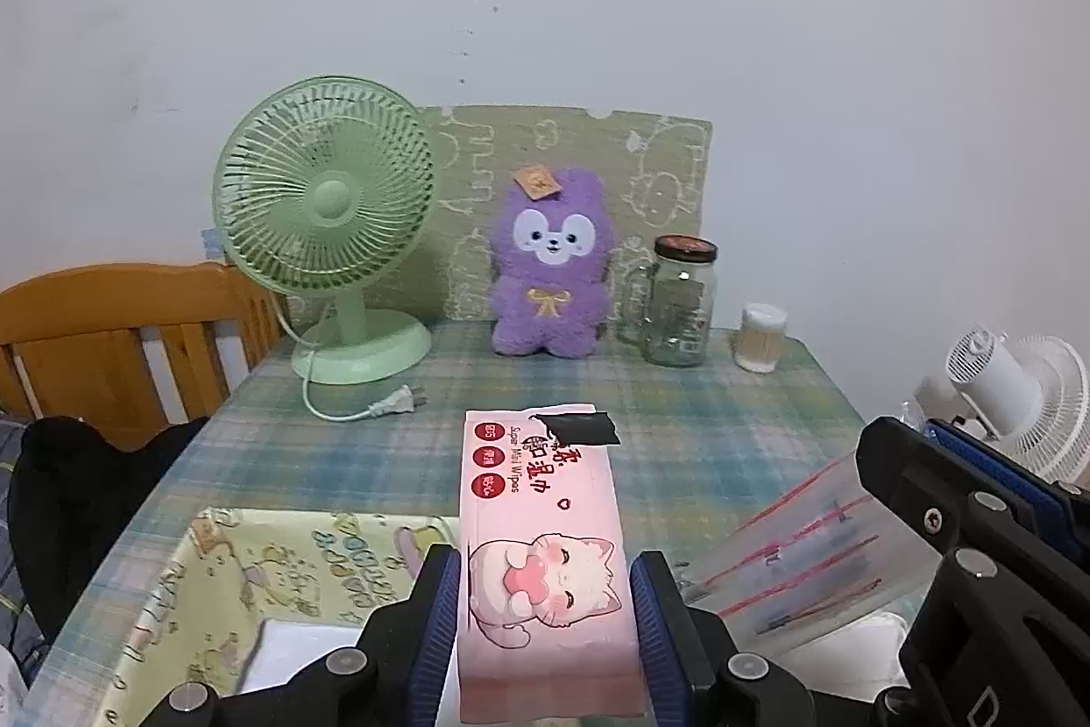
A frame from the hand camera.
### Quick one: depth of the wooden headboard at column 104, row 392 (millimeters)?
737 mm

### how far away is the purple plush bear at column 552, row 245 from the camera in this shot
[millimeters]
575 mm

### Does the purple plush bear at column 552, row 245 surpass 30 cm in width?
Nope

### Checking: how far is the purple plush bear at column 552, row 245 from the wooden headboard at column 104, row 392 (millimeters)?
828 mm

